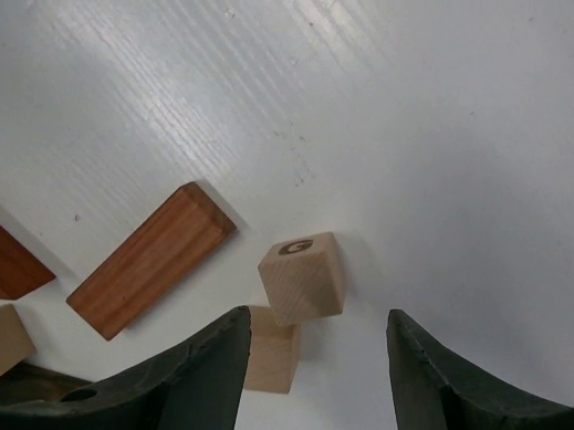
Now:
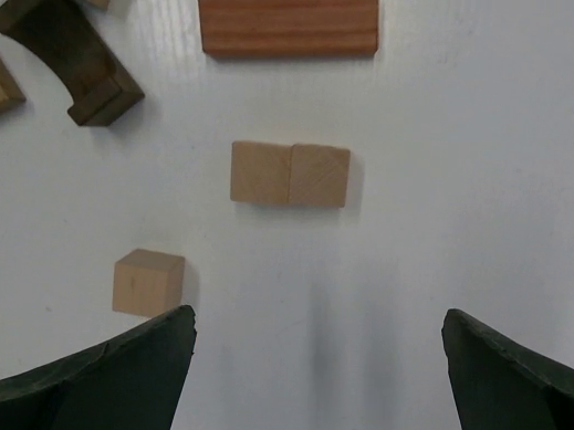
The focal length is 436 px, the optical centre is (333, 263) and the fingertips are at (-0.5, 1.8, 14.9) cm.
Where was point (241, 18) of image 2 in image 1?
[109, 297]
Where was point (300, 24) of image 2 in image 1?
[153, 266]
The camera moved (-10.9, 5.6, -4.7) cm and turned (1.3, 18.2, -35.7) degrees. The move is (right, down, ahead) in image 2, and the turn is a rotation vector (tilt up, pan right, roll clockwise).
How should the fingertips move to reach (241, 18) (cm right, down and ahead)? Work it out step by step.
Same point in image 1: (109, 297)
Lens distortion: small
With the camera's turn undone = (109, 297) rotated by (-1.3, -18.2, 35.7) degrees = (-71, 95)
Parallax in x = -71 - 241 = -312 px
Pixels from centre = -71 - 333 = -404 px
Depth = (focal length * move right - pixels from centre * move ahead) / parallax = (436 * (-10.9) - (-404) * (-4.7)) / (-312) = (-4752.4 - 1898.8) / (-312) = -6651.2 / (-312) = 21.3 cm
Right of the camera = (x - centre x) * depth / focal length = (241 - 333) * 21.3 / 436 = -4.5 cm
Down from the camera = (y - centre y) * depth / focal length = (18 - 263) * 21.3 / 436 = -12.0 cm
Offset = (right, down, depth) - fingertips = (-4.5, -12.0, 21.3) - (-0.5, 1.8, 14.9) = (-4.0, -13.8, 6.4) cm
Between the fingers? no
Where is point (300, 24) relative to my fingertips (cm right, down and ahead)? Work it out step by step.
Same point in image 1: (153, 266)
Lens distortion: small
With the camera's turn undone = (153, 266) rotated by (-1.3, -18.2, 35.7) degrees = (9, 102)
Parallax in x = 9 - 300 = -291 px
Pixels from centre = 9 - 333 = -324 px
Depth = (focal length * move right - pixels from centre * move ahead) / parallax = (436 * (-10.9) - (-324) * (-4.7)) / (-291) = (-4752.4 - 1522.8) / (-291) = -6275.2 / (-291) = 21.6 cm
Right of the camera = (x - centre x) * depth / focal length = (300 - 333) * 21.6 / 436 = -1.6 cm
Down from the camera = (y - centre y) * depth / focal length = (24 - 263) * 21.6 / 436 = -11.8 cm
Offset = (right, down, depth) - fingertips = (-1.6, -11.8, 21.6) - (-0.5, 1.8, 14.9) = (-1.1, -13.6, 6.7) cm
Between the fingers? no
